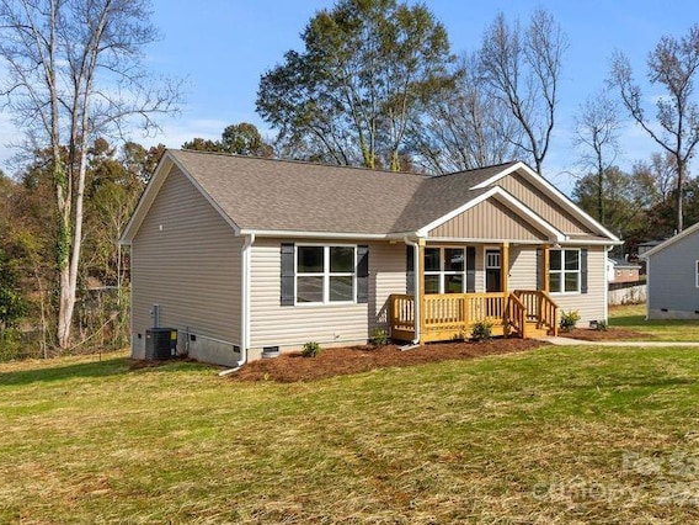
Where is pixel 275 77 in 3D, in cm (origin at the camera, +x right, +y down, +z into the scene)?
(-462, -1150, 3820)

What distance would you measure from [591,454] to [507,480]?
114cm

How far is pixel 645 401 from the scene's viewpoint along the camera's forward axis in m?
8.07

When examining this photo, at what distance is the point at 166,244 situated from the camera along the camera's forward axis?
1713cm

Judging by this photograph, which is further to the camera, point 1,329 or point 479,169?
point 1,329

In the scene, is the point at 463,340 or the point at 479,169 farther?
the point at 479,169

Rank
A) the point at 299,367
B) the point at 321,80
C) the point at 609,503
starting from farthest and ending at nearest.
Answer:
the point at 321,80
the point at 299,367
the point at 609,503

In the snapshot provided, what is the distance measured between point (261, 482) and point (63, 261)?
864 inches

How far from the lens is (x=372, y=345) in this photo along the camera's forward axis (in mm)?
14831

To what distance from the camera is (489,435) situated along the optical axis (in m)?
6.86

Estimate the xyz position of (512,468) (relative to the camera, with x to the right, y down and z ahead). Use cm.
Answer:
(150, 190, 564)

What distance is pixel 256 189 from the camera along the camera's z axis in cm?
1531

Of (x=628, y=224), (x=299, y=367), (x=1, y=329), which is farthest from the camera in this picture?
(x=628, y=224)

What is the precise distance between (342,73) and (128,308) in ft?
64.4

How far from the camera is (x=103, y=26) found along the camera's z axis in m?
26.6

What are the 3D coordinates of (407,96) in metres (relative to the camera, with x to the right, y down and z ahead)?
(3.60, -10.19, 37.78)

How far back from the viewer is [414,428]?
7461 mm

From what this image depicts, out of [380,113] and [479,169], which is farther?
[380,113]

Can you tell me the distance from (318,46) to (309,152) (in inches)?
252

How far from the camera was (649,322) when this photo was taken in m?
24.7

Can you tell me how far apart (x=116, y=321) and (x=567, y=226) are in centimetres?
1802

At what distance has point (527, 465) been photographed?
572cm

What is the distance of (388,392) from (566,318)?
961 centimetres
